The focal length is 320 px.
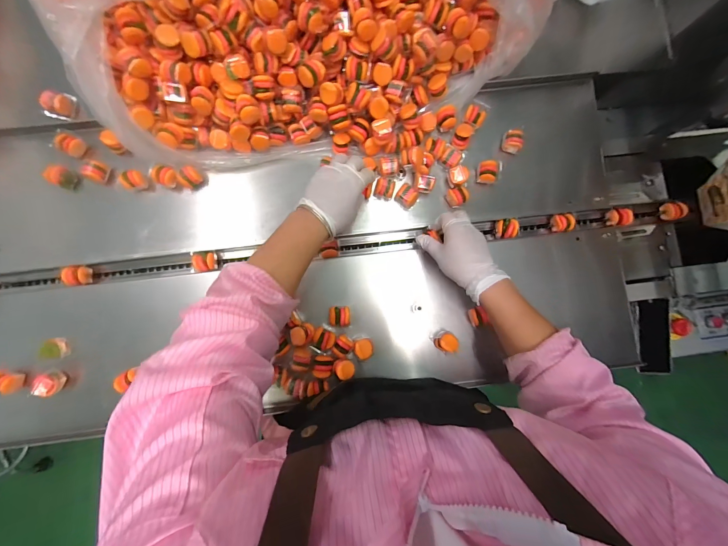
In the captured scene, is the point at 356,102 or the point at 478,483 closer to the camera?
the point at 478,483

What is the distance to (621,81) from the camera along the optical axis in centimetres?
75.4

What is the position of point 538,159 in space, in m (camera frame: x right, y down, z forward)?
(0.462, -0.300, 0.845)

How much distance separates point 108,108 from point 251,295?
0.352 metres

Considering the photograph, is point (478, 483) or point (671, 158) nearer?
point (478, 483)

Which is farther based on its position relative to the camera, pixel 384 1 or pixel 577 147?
pixel 577 147

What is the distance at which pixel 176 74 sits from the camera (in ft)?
1.455

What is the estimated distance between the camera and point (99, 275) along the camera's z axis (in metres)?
0.541

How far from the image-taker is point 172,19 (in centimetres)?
43.4

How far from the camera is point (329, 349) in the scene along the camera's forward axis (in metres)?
0.498

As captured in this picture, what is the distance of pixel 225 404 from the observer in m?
0.286

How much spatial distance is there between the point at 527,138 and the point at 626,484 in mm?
867

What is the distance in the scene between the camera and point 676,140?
2.199 ft

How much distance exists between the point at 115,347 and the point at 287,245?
1.154 metres

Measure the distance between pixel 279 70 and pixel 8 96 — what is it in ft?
1.743

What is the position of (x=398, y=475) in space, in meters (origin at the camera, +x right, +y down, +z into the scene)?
(0.027, 0.158, 0.249)

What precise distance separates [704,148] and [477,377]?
0.674 metres

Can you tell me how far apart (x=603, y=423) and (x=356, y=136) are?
49.2cm

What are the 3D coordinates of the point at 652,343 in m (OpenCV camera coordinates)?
(0.631, 0.155, 0.697)

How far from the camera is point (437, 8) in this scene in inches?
18.02

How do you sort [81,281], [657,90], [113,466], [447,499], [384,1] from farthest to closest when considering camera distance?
[657,90], [81,281], [384,1], [113,466], [447,499]

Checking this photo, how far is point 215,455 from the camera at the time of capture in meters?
0.247

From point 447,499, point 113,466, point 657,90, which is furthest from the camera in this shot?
point 657,90
